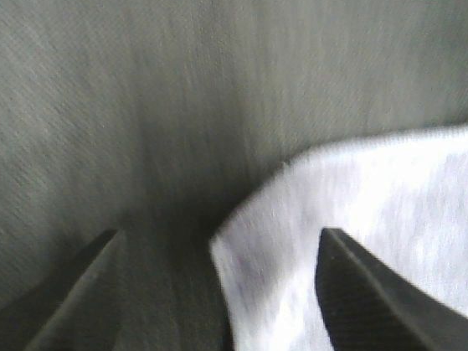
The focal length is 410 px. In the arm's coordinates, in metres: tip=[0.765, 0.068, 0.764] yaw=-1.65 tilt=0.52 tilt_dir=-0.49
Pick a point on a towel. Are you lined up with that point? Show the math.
Towel: at (410, 193)
Going straight down, the gripper lands at: (201, 246)
Error right in the picture ≈ 0.083 m
Error up in the picture ≈ 0.021 m
Picture right, in the arm's axes = (cos(yaw), sin(yaw)) = (cos(-1.65), sin(-1.65)) = (-0.079, -0.997)
Picture up, in the arm's axes = (-sin(yaw), cos(yaw)) = (0.997, -0.079)
Move = error right × picture right + error up × picture up = 0.083 × (-0.079, -0.997) + 0.021 × (0.997, -0.079) = (0.014, -0.084) m
New position = tip + move = (0.765, 0.068) + (0.014, -0.084) = (0.779, -0.016) m
Length of the move = √(0.014² + (-0.084)²) = 0.085 m
Lined up (within 0.02 m)? 0.085 ≥ 0.02, so no
